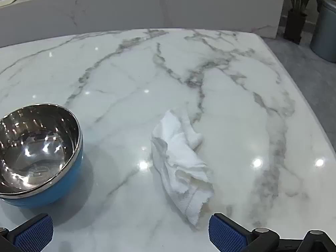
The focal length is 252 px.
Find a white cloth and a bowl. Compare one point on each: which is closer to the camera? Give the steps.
White cloth: pixel (182, 166), depth ≈ 25.3 cm
Bowl: pixel (30, 151), depth ≈ 29.5 cm
Depths: 25.3 < 29.5
Closer to the camera: white cloth
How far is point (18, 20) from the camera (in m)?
1.31
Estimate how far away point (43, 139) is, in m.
0.30
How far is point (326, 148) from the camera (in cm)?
30.3
